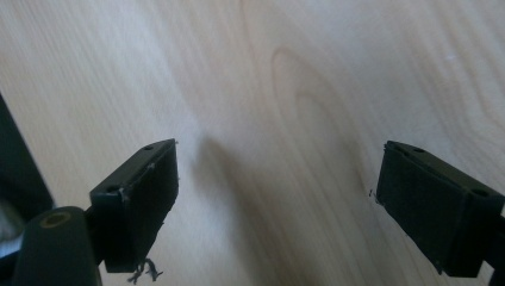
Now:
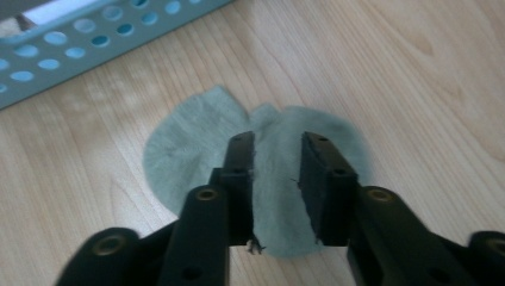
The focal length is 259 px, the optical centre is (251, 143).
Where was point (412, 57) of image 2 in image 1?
out of view
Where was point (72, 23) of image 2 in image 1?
out of view
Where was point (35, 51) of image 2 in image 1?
out of view
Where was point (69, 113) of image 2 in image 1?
out of view
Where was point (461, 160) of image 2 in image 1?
out of view
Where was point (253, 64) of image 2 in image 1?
out of view
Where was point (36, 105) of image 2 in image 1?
out of view
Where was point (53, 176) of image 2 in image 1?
out of view
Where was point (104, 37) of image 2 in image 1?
out of view
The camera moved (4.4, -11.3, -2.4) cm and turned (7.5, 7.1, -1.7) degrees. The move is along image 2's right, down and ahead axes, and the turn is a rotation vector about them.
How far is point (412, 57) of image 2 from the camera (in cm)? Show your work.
Match in image 1: out of view, so can't triangulate
Depth by eye ≈ 17.5 cm
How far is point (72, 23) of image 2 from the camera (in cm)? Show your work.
Match in image 1: out of view, so can't triangulate
Depth by eye ≈ 12.3 cm
